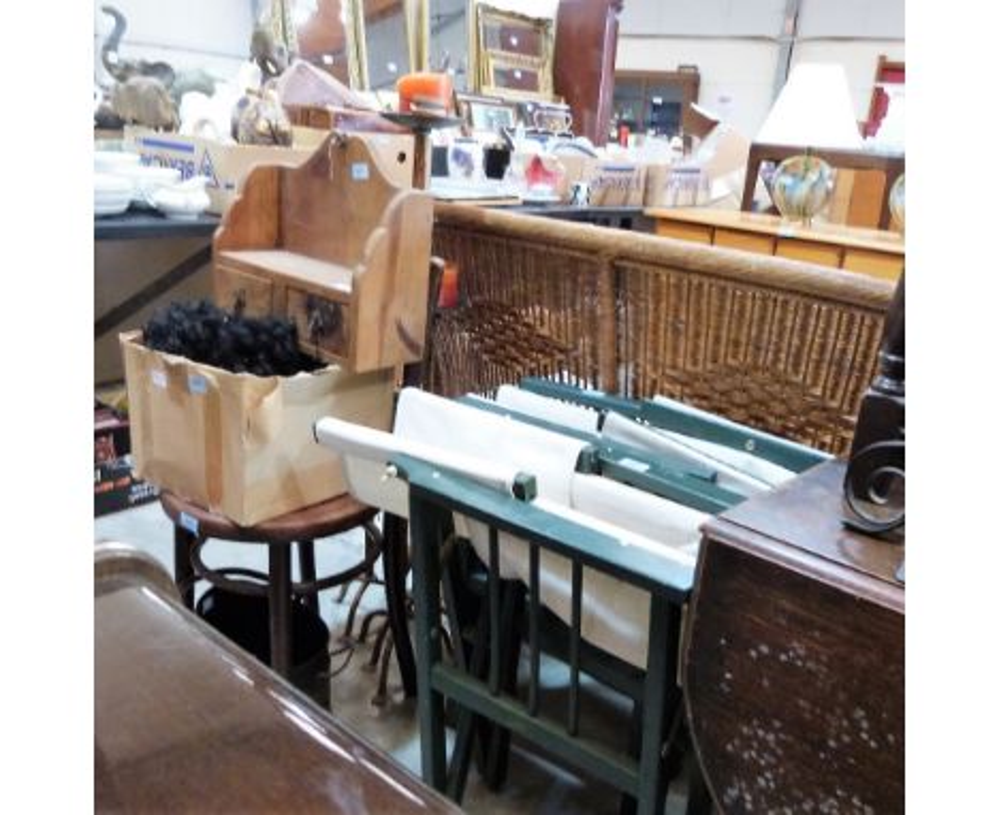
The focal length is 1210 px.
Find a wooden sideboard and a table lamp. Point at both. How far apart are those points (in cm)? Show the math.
Wooden sideboard: pixel (788, 240), depth ≈ 368.8 cm
Table lamp: pixel (810, 129), depth ≈ 373.3 cm
Gap across the image ≈ 35.7 cm
Depth gap = 373.3 − 368.8 = 4.5 cm
Total distance = √(gap across the image² + depth gap²) = √(35.7² + 4.5²) = 36.0 cm
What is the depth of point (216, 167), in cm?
278.8
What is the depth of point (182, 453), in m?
2.180
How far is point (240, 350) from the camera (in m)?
2.191
